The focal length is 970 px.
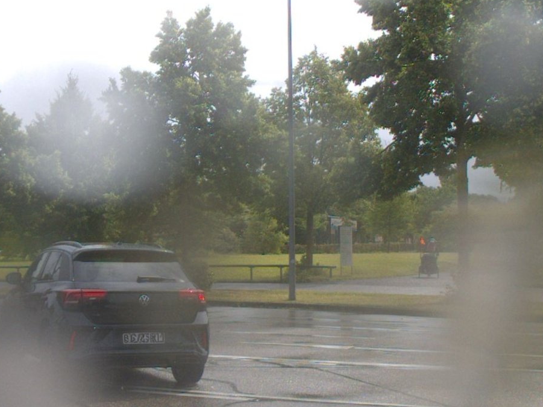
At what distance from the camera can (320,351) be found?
49.5ft

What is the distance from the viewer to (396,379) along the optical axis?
11648 mm

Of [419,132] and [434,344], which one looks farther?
[419,132]

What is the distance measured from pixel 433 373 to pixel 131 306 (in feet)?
14.2

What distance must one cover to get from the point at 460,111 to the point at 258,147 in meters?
7.06

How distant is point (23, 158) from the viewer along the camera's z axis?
36.0 meters

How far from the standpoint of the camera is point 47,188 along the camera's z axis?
37682 millimetres

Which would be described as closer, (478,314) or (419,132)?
(478,314)

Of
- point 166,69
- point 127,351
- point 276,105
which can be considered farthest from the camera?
point 276,105

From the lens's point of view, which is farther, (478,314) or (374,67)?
(374,67)

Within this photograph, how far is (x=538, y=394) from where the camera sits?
414 inches

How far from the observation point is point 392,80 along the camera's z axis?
92.9ft

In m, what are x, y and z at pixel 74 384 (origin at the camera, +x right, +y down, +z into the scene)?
(-1.96, 1.72, 9.53)

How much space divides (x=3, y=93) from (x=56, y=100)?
7.20 meters

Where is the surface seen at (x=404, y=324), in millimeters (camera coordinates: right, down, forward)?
(2793, 2450, 20817)

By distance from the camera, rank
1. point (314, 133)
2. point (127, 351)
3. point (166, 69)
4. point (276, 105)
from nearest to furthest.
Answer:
1. point (127, 351)
2. point (166, 69)
3. point (314, 133)
4. point (276, 105)

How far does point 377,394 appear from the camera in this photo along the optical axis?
1034 cm

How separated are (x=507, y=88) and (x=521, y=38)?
1.33 metres

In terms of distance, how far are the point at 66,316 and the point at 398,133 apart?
801 inches

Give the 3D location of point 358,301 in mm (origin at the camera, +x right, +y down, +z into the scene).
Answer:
(2483, 2697, 28129)

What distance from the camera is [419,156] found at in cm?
2795

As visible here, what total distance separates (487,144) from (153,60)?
11.2 m

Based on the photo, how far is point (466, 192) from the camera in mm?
27127
